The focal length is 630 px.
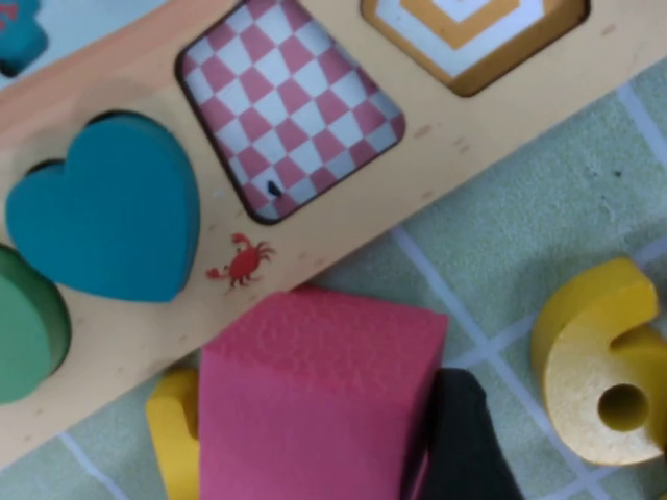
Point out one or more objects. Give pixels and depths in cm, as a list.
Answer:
- pink wedge block (314, 396): 9.4 cm
- red-and-white chequered cut-out (293, 116): 11.7 cm
- teal heart (105, 219): 11.6 cm

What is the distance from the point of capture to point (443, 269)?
0.417 ft

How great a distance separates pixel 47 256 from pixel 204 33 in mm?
51

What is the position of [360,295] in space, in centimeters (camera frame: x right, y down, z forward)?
(0.5, 0.8, 13.1)

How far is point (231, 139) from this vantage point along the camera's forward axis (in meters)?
0.120

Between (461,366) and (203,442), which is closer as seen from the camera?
(203,442)

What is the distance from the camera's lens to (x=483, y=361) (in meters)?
0.133

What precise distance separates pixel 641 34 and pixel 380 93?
1.70 inches

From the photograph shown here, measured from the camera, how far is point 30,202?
0.117 meters

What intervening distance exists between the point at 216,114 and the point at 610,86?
6.9 centimetres

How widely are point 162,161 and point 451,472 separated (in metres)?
0.070

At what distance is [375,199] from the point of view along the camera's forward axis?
0.383 ft

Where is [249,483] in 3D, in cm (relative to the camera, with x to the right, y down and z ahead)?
(-1.4, 3.7, 10.5)

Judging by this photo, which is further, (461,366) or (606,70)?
(461,366)

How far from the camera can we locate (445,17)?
108mm

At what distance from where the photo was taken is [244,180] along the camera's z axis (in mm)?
123

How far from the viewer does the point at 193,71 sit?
0.116 metres
